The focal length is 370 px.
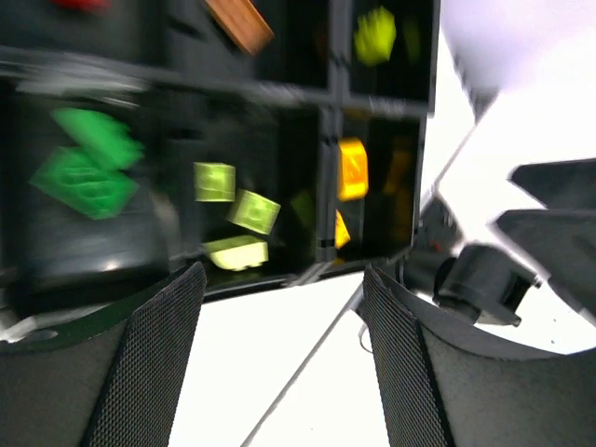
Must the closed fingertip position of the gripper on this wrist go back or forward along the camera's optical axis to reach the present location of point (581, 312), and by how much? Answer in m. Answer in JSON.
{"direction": "forward", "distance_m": 0.020}

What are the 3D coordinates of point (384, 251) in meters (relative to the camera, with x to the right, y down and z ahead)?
(0.101, 0.030, 0.420)

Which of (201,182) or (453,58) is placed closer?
(201,182)

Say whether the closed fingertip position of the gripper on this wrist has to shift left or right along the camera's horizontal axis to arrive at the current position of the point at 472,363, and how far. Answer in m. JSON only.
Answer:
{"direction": "right", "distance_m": 0.035}

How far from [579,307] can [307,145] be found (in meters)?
0.23

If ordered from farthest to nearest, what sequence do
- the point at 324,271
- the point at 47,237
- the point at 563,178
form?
the point at 324,271 > the point at 47,237 > the point at 563,178

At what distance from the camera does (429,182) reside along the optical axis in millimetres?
504

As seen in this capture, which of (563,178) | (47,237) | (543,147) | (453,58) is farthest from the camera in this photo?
(543,147)

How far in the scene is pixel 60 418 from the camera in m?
0.06

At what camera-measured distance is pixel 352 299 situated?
1.509 feet

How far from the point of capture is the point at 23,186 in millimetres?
266

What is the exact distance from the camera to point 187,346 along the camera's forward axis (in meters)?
0.13

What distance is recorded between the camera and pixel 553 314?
1.187 feet

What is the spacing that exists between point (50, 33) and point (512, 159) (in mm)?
624

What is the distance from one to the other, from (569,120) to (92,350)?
623 millimetres

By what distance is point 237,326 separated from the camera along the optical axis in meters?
0.38

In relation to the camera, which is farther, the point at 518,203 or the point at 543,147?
the point at 518,203

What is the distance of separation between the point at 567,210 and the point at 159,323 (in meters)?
0.19

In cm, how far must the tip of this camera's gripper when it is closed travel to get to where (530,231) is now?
12.5

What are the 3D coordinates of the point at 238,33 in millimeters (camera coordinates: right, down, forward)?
(-51, -168, 316)

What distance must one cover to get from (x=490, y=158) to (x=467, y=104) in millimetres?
96

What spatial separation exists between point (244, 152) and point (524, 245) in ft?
0.82

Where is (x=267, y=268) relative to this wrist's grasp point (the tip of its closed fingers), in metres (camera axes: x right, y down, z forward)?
(-0.022, 0.024, 0.202)

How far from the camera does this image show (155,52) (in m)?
0.26

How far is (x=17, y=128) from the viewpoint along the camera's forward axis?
25.8 centimetres

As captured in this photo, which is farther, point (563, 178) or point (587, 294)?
point (563, 178)

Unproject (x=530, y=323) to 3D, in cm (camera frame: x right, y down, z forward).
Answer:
(23.7, 9.9, 36.5)
